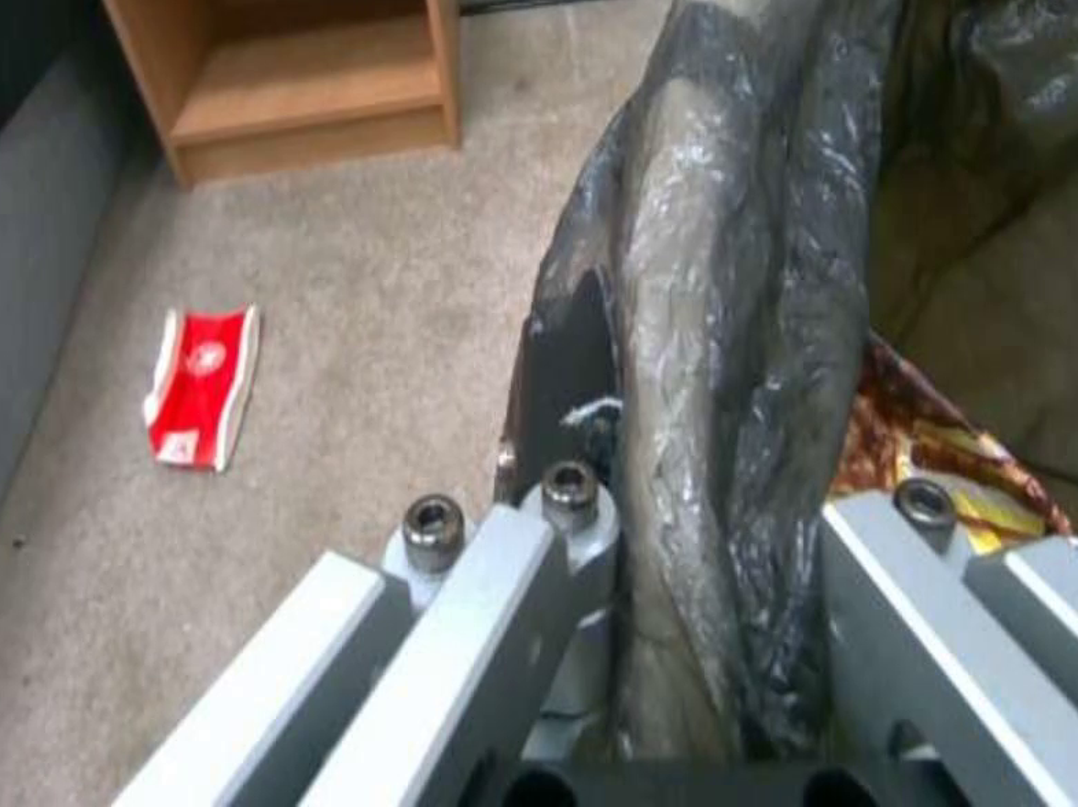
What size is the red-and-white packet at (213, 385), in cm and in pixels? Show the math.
True size ≈ 10.4 cm
Edges: (156, 370), (247, 394)
Size in pixels = √((247 - 156)² + (394 - 370)²) = 94 px
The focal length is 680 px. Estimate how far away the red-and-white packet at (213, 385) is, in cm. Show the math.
Depth = focal length × true size / size in pixels = 680 × 10.4 / 94 = 75.2 cm
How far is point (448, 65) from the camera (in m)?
0.887
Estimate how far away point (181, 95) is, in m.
0.927
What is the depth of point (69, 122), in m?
0.809
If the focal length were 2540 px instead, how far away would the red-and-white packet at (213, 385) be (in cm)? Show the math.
Depth = focal length × true size / size in pixels = 2540 × 10.4 / 94 = 281.0 cm
